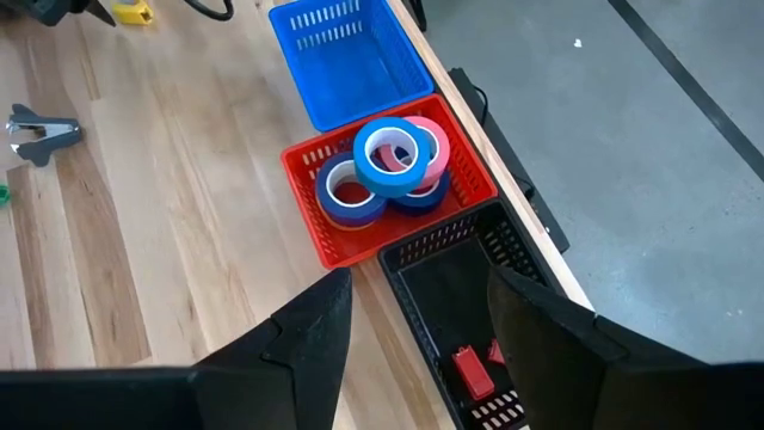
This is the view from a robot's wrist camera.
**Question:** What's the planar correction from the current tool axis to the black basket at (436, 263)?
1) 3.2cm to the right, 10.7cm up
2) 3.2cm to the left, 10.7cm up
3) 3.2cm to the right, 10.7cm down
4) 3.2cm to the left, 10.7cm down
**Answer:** 3

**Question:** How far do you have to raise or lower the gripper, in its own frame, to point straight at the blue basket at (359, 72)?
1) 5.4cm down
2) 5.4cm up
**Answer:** 2

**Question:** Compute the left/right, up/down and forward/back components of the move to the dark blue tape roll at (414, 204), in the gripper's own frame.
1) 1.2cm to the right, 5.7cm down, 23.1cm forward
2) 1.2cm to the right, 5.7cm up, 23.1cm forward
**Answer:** 1

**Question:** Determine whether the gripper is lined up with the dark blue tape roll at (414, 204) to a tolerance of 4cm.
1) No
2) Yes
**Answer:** 1

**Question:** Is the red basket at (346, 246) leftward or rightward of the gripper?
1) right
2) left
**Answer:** 2

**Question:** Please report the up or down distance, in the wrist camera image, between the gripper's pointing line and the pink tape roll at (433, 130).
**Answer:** 0.6cm up.

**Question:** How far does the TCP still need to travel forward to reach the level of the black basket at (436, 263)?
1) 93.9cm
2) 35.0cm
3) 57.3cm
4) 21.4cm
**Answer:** 4

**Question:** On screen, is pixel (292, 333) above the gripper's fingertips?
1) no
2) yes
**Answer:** 1

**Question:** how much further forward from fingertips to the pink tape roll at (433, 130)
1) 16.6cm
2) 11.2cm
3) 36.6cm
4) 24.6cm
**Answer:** 4

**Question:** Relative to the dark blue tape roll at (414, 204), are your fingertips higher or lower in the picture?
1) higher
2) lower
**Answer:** 2

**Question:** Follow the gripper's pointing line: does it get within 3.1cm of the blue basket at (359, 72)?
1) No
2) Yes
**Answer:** 1

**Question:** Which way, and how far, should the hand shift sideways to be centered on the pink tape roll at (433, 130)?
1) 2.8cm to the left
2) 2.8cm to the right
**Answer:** 2

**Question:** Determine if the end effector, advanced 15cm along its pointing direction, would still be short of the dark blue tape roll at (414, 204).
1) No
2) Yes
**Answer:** 2

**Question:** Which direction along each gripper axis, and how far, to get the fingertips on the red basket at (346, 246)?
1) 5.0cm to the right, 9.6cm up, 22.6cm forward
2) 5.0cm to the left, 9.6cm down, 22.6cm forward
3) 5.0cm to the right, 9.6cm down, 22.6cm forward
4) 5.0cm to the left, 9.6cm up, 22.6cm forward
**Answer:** 2

